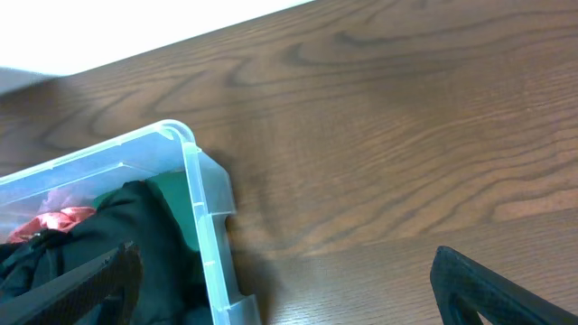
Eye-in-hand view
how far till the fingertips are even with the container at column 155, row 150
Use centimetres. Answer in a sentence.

To be level with the container at column 155, row 150, the gripper must still advance 22.5 centimetres.

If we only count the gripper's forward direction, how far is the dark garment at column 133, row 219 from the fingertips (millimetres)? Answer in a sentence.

Looking down the gripper's axis, the fingertips are behind the dark garment at column 133, row 219 by 196 millimetres.

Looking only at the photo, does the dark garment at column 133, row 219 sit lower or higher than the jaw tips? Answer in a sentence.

The dark garment at column 133, row 219 is higher in the photo.

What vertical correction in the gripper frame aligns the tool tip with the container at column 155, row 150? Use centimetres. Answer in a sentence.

The up/down move of the end effector in its own frame that lines it up with the container at column 155, row 150 is 5.1 centimetres down.

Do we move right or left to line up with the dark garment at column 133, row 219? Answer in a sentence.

Relative to the gripper, the dark garment at column 133, row 219 is on the left.

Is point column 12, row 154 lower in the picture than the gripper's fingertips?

No.

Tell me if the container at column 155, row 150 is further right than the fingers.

no

